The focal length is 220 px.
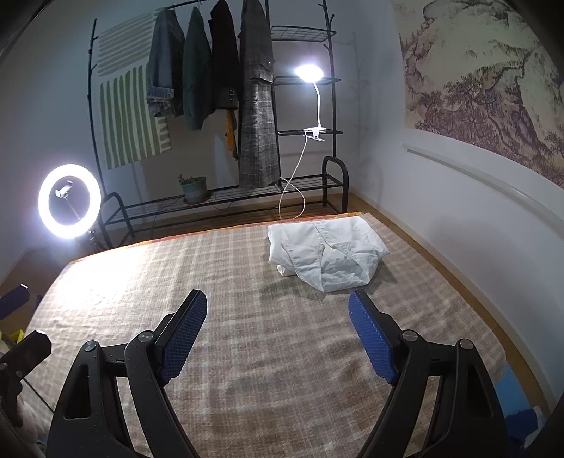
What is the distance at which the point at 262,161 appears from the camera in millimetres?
931

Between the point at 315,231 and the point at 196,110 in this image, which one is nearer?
the point at 315,231

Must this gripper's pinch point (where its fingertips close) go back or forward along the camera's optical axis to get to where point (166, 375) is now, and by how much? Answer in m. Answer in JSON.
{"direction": "back", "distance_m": 0.069}

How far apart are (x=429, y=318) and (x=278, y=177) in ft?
3.16

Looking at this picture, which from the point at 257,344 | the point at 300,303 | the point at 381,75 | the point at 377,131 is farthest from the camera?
the point at 377,131

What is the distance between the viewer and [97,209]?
1.889ft

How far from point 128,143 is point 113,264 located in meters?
0.77

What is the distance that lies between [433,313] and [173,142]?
1.67 metres

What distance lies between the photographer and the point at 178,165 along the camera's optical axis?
1.42m

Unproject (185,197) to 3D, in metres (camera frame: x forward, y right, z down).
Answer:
(1.159, -0.529, -0.210)

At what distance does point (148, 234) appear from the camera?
52.31 inches

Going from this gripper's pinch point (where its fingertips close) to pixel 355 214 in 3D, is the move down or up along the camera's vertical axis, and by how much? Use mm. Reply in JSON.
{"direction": "up", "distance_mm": 106}

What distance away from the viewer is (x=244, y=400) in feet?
0.75

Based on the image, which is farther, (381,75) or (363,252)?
(381,75)

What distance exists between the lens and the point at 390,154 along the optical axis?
3.875ft

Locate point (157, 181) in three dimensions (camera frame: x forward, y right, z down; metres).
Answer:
(1.434, -0.919, -0.396)

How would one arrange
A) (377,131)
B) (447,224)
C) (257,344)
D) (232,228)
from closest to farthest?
(257,344)
(232,228)
(447,224)
(377,131)

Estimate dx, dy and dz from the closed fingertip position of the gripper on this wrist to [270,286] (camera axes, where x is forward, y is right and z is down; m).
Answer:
(0.307, -0.015, 0.072)

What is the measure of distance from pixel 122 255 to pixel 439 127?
139.3 cm

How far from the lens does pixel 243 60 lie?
0.69 metres

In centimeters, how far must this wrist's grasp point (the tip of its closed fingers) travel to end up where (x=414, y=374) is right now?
9.1

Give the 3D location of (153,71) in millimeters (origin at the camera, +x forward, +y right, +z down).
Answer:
(613, -531, -692)

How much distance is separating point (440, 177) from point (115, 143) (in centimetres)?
171.4

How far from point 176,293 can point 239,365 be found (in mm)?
221

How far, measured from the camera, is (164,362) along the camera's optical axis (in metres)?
0.06

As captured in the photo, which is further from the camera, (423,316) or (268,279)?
(268,279)

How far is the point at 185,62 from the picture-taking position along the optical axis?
2.098 ft
